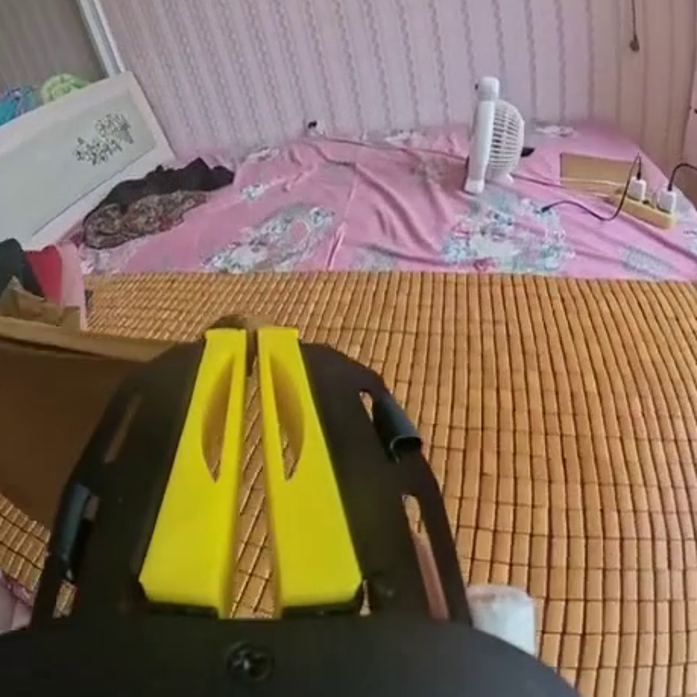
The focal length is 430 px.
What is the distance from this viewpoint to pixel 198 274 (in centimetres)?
105.1

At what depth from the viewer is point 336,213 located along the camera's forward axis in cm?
120.8

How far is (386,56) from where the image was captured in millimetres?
1541

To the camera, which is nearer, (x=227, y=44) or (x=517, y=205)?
(x=517, y=205)

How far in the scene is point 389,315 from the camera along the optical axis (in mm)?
859

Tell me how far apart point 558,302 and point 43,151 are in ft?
5.69

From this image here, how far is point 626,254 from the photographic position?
93.7 cm

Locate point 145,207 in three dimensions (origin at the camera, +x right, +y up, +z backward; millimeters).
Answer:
(-687, 491, -1303)

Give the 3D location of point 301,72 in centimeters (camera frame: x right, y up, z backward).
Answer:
(-15.4, 120.5, -163.8)

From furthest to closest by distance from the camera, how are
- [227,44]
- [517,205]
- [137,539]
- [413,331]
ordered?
[227,44] > [517,205] > [413,331] > [137,539]

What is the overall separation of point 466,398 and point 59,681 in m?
0.69

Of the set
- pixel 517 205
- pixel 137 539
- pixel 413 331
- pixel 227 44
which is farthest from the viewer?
pixel 227 44

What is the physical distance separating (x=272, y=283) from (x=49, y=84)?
4.872ft

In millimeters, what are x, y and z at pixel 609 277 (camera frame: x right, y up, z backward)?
(594, 149, -881)

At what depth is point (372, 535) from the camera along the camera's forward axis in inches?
2.70

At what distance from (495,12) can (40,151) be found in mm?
1843

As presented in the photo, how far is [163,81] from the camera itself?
168.0 cm

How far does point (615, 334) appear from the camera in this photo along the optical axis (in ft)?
2.48

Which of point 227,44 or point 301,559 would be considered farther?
point 227,44

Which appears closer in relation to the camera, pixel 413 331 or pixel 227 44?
pixel 413 331

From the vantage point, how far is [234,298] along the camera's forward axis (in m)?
0.96

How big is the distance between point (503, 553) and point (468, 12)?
5.808ft

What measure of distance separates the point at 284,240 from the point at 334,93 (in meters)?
1.00
